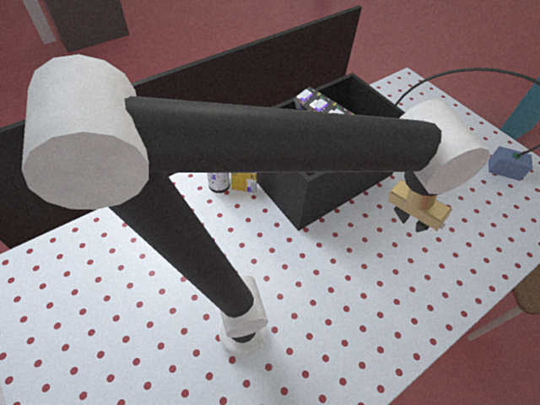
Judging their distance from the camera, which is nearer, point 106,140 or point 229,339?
point 106,140

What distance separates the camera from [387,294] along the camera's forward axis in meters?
0.92

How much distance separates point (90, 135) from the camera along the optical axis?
23.7 cm

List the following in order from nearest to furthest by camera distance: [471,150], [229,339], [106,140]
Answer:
[106,140]
[471,150]
[229,339]

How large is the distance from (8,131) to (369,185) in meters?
1.07

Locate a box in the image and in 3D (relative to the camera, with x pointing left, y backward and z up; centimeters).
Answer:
(244,181), at (7.5, -105.5, 6.0)

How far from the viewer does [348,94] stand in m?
1.14

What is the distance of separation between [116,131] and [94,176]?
0.04 meters

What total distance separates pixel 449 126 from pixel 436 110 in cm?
2.9

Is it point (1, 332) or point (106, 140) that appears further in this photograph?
point (1, 332)

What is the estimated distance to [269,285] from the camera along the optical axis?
921mm

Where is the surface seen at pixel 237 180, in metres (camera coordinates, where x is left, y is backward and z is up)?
(0.094, -1.053, 0.065)

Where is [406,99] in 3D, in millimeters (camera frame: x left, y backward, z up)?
(-518, -1382, 389)

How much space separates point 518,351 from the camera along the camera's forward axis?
5.832 feet

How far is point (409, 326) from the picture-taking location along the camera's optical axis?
34.46 inches

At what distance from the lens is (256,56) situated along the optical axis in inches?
55.59

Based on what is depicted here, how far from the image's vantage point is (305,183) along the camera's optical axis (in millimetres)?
854

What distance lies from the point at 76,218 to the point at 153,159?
4.404ft
